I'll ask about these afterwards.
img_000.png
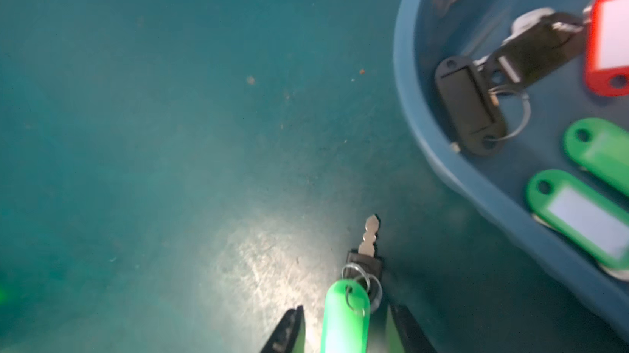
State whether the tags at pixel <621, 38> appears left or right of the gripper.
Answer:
right
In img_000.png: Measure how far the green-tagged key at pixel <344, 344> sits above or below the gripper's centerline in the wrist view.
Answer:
18 mm down
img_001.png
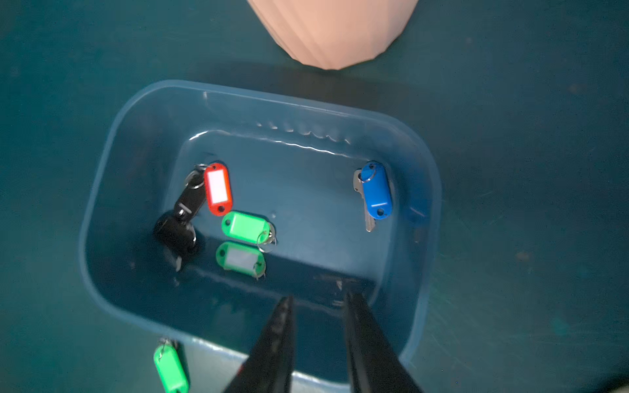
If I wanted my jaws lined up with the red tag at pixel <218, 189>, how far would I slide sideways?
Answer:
97 mm left
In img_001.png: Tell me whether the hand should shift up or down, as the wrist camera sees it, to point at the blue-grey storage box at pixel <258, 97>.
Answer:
up
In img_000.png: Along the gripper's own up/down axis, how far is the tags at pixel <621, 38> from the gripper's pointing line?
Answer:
92 mm up
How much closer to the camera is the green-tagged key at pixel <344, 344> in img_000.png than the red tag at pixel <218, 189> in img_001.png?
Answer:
103 mm
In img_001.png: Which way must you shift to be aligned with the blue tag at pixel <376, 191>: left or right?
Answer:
right
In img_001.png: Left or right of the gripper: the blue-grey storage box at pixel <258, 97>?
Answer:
left
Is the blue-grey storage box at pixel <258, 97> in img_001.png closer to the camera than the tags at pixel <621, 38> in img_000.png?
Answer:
no
